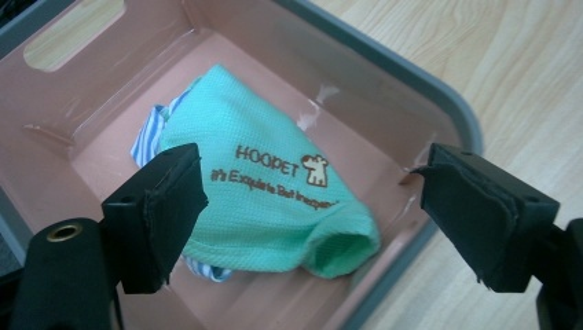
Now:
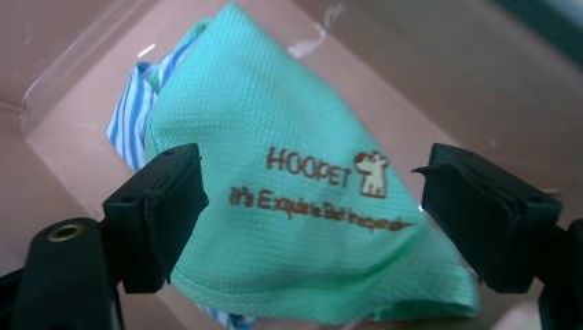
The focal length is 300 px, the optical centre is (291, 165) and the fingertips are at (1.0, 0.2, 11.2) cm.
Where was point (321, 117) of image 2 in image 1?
[276, 131]
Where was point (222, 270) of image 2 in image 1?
[204, 223]
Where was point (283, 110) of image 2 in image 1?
[248, 124]
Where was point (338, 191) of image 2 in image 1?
[289, 179]
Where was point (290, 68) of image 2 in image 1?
[256, 101]
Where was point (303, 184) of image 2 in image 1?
[261, 170]
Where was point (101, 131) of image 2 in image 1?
[126, 152]
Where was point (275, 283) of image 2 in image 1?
[242, 238]
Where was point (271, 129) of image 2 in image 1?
[239, 135]
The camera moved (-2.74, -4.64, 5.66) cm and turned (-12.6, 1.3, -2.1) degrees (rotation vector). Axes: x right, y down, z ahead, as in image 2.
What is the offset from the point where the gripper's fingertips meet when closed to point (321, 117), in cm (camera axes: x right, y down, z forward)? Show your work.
Same point in image 1: (276, 131)
Lens distortion: small
Corrected for the turn = (276, 131) rotated by (12.6, -1.3, 2.1) degrees = (271, 61)
Disparity in y = 61 − 117 = -56 px
Pixels from centre = 61 − 165 = -104 px
Depth = (focal length × move down − pixels from centre × move ahead) / disparity = (300 × (-4.64) − (-104) × 5.66) / (-56) = (-1392 − (-588.64)) / (-56) = -803.36 / (-56) = 14.3 cm
Right of the camera = (x − centre x) × depth / focal length = (321 − 291) × 14.3 / 300 = 1.4 cm
Down from the camera = (y − centre y) × depth / focal length = (117 − 165) × 14.3 / 300 = -2.3 cm
Offset = (right, down, depth) − fingertips = (1.4, -2.3, 14.3) − (1.0, 0.2, 11.2) = (0.4, -2.5, 3.1) cm
Between the fingers? no
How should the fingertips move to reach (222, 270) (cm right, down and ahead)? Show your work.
Same point in image 1: (204, 223)
Lens distortion: small
Corrected for the turn = (204, 223) rotated by (12.6, -1.3, 2.1) degrees = (197, 153)
Disparity in y = 153 − 270 = -117 px
Pixels from centre = 153 − 165 = -12 px
Depth = (focal length × move down − pixels from centre × move ahead) / disparity = (300 × (-4.64) − (-12) × 5.66) / (-117) = (-1392 − (-67.92)) / (-117) = -1324.08 / (-117) = 11.3 cm
Right of the camera = (x − centre x) × depth / focal length = (222 − 291) × 11.3 / 300 = -2.6 cm
Down from the camera = (y − centre y) × depth / focal length = (270 − 165) × 11.3 / 300 = 4.0 cm
Offset = (right, down, depth) − fingertips = (-2.6, 4.0, 11.3) − (1.0, 0.2, 11.2) = (-3.6, 3.8, 0.1) cm
Between the fingers? no
